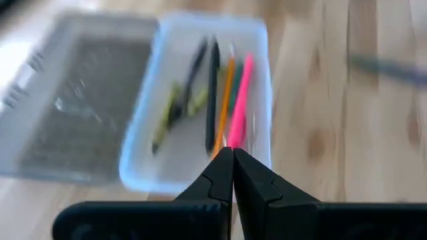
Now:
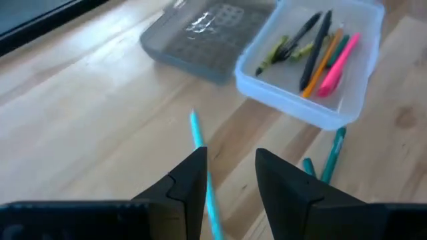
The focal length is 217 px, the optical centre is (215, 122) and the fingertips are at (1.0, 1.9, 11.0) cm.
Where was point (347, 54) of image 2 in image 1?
[245, 87]
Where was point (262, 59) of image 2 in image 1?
[155, 127]
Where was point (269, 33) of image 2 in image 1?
[155, 88]
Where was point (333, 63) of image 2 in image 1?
[234, 102]
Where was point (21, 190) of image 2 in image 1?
out of view
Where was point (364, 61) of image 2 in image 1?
[263, 93]
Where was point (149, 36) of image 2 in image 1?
out of view
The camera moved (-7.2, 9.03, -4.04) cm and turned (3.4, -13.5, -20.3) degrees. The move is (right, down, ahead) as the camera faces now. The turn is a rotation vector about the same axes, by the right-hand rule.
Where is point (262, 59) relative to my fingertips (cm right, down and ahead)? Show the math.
Match in image 1: (155, 127)
Lens distortion: small
Without the rotation = (155, 127) rotated by (-3.4, 13.5, 20.3) degrees = (206, 128)
Parallax in y = 128 - 59 = 69 px
Pixels from centre = 128 - 122 = 6 px
Depth = (focal length × move down - pixels from centre × move ahead) / parallax = (217 × 9.03 - 6 × (-4.04)) / 69 = (1959.51 - (-24.24)) / 69 = 1983.75 / 69 = 28.8 cm
Right of the camera = (x - centre x) × depth / focal length = (262 - 215) × 28.8 / 217 = 6.2 cm
Down from the camera = (y - centre y) × depth / focal length = (59 - 122) × 28.8 / 217 = -8.4 cm
Offset = (right, down, depth) - fingertips = (6.2, -8.4, 28.8) - (1.0, 1.9, 11.0) = (5.2, -10.3, 17.8) cm
Between the fingers? no
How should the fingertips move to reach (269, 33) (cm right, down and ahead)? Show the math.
Match in image 1: (155, 88)
Lens distortion: small
Without the rotation = (155, 88) rotated by (-3.4, 13.5, 20.3) degrees = (219, 93)
Parallax in y = 93 - 33 = 60 px
Pixels from centre = 93 - 122 = -29 px
Depth = (focal length × move down - pixels from centre × move ahead) / parallax = (217 × 9.03 - (-29) × (-4.04)) / 60 = (1959.51 - 117.16) / 60 = 1842.35 / 60 = 30.7 cm
Right of the camera ≈ 7.8 cm
Down from the camera ≈ -12.7 cm
Offset = (right, down, depth) - fingertips = (7.8, -12.7, 30.7) - (1.0, 1.9, 11.0) = (6.8, -14.6, 19.7) cm
Between the fingers? no
